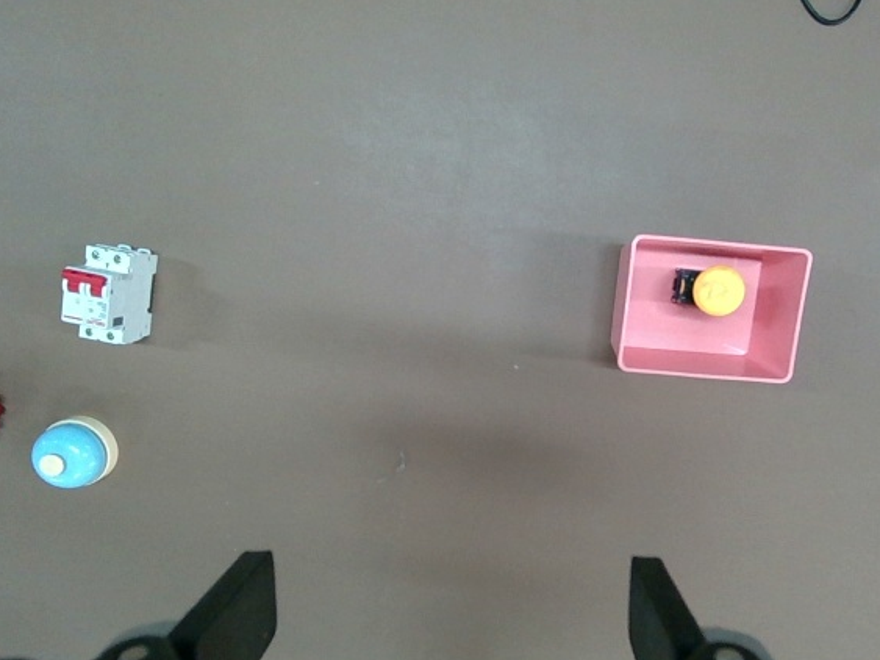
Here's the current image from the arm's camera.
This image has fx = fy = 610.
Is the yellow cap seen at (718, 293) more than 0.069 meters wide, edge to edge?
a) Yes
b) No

b

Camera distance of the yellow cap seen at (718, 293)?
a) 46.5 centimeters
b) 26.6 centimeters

a

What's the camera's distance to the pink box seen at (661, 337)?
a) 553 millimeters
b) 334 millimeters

a

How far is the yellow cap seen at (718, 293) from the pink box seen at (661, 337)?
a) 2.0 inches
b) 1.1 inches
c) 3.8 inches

c

